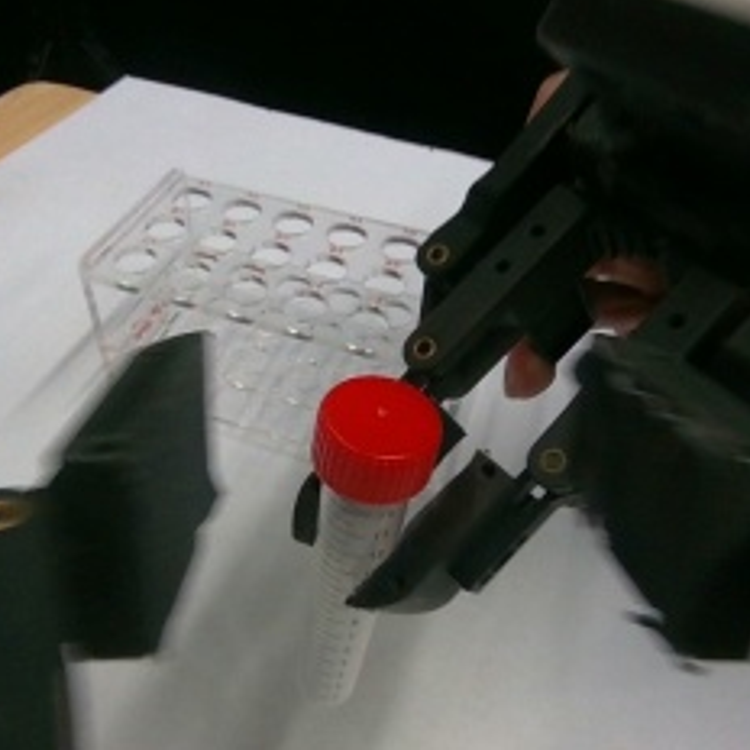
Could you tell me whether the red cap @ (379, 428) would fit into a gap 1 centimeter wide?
no
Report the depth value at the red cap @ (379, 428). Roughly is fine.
around 0.12 meters
